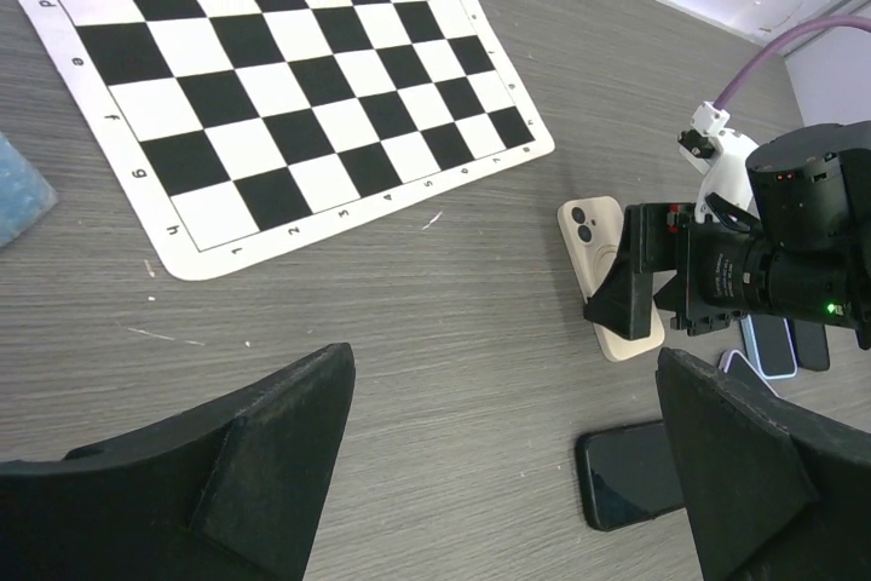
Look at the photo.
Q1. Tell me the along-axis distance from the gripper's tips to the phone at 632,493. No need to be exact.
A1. Roughly 65 mm.

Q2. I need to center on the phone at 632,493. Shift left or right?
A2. Right.

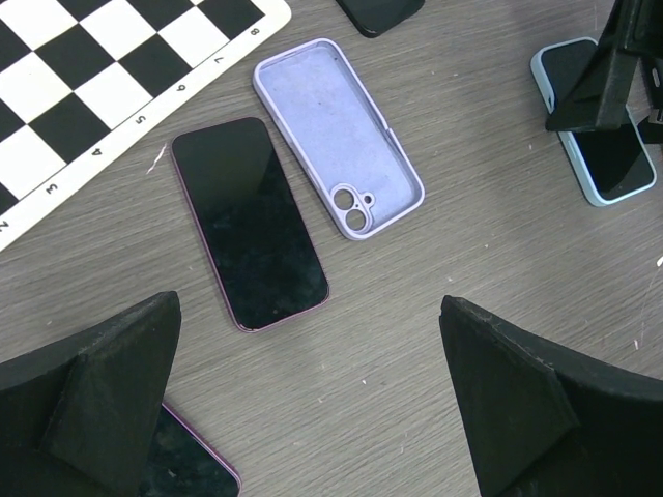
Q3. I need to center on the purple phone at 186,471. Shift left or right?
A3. Left.

